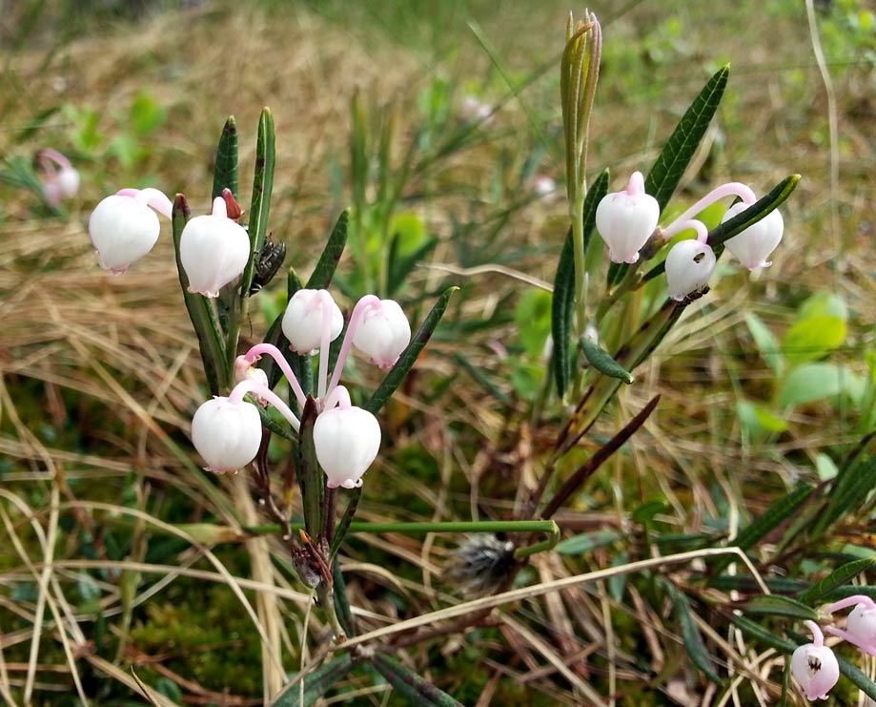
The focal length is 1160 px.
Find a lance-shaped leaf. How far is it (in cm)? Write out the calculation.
Location: (568, 288)
Opposite edges: (557, 393), (604, 170)
Size in pixels = √((604 - 557)² + (393 - 170)²) = 228 px
Real size ≈ 2.2 cm
Distance from the camera = focal length × real size / size in pixels = 1160 × 2.2 / 228 = 11.2 cm
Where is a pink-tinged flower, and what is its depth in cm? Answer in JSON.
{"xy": [213, 251], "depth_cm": 8.7}
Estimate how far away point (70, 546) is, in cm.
13.9
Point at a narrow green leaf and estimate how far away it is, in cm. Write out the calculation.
Location: (199, 310)
Opposite edges: (176, 196), (220, 390)
Size in pixels = √((220 - 176)² + (390 - 196)²) = 199 px
Real size ≈ 1.7 cm
Distance from the camera = focal length × real size / size in pixels = 1160 × 1.7 / 199 = 9.9 cm
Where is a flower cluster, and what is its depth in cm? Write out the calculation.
Location: (685, 256)
Opposite edges: (596, 223), (777, 244)
Size in pixels = √((777 - 596)² + (244 - 223)²) = 182 px
Real size ≈ 1.5 cm
Distance from the camera = focal length × real size / size in pixels = 1160 × 1.5 / 182 = 9.6 cm
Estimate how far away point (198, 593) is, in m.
0.14
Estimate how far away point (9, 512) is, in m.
0.14
